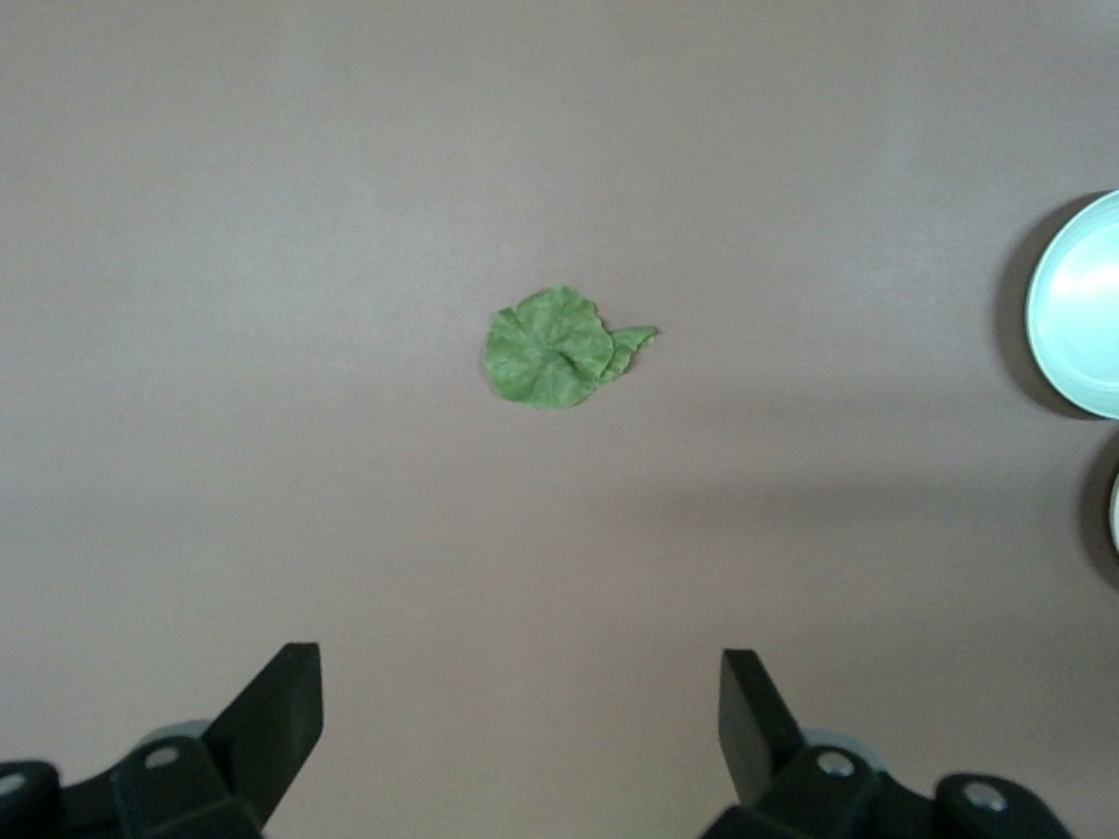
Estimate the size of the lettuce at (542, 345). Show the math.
Real size ~ 11.9 cm
Edge pixels: (491, 321), (611, 379)
Size in pixels = sqrt((611 - 491)**2 + (379 - 321)**2) = 133 px
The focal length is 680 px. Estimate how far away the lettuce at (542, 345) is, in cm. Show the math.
Depth = focal length * real size / size in pixels = 680 * 11.9 / 133 = 60.8 cm
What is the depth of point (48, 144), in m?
0.60
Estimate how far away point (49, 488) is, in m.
0.64
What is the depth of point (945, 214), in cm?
58.4
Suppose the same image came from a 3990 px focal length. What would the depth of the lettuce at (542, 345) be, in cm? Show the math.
Depth = focal length * real size / size in pixels = 3990 * 11.9 / 133 = 357.0 cm
